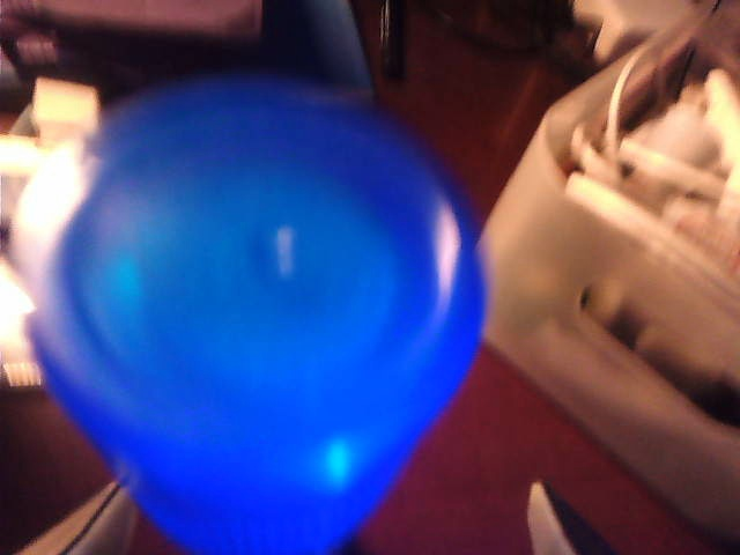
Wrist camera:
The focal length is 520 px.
The spot at (x=635, y=341) sits 6.6 in from the camera.
Between the spot at (x=331, y=63) and the spot at (x=535, y=202), the lens is nearest to the spot at (x=535, y=202).
In camera coordinates, the spot at (x=688, y=461) has a depth of 7.1 in.
The camera's distance to the spot at (x=540, y=249) comes out to 6.7 in.
The distance between the lens and the spot at (x=466, y=485) is 7.1 in.
The 3D distance between the spot at (x=535, y=202) and the spot at (x=546, y=360) comes to 2.6 in.
The 3D distance between the spot at (x=635, y=341) and the spot at (x=331, y=63) comes to 8.1 in.
A string stretched from the spot at (x=688, y=461) to the spot at (x=540, y=249) would measure 3.5 in.
